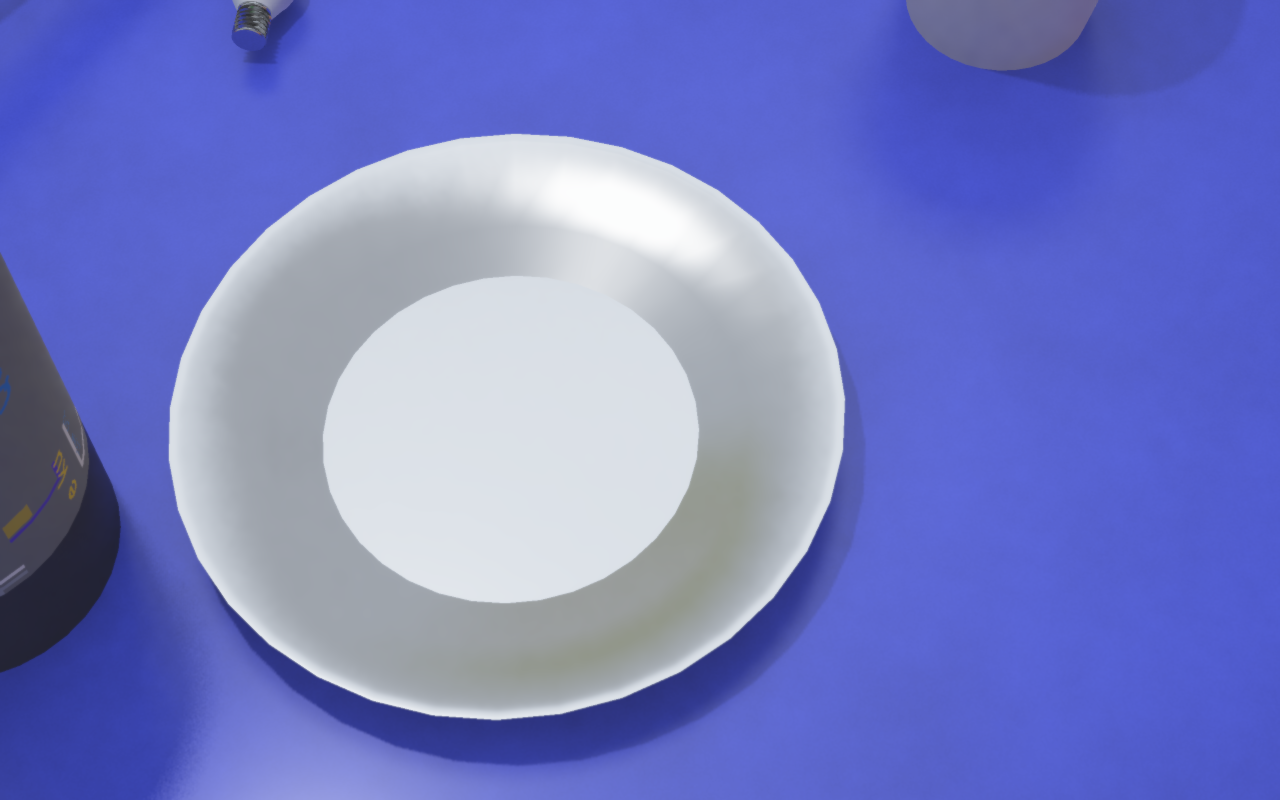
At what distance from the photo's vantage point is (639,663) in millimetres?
595

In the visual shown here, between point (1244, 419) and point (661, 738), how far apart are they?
20.4cm

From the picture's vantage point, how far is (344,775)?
600 millimetres

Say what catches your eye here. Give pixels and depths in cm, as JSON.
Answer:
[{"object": "plate", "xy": [506, 426], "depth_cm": 65.2}]

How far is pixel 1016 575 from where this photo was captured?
62.8 centimetres

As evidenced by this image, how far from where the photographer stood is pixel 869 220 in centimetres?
69.3

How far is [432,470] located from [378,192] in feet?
0.31

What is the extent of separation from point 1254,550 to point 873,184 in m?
0.17

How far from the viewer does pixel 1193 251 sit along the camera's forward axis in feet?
2.25

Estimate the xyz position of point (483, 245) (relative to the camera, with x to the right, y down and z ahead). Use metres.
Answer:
(-0.049, -0.049, 0.681)

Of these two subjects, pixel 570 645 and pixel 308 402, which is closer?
pixel 570 645

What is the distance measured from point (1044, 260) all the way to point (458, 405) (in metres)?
0.19

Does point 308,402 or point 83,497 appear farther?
point 308,402

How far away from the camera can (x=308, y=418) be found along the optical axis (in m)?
0.65

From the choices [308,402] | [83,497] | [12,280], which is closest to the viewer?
[12,280]

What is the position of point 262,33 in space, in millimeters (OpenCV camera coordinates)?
(-126, -122, 718)

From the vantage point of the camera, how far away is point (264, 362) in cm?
65.5

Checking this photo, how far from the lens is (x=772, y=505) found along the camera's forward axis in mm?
623
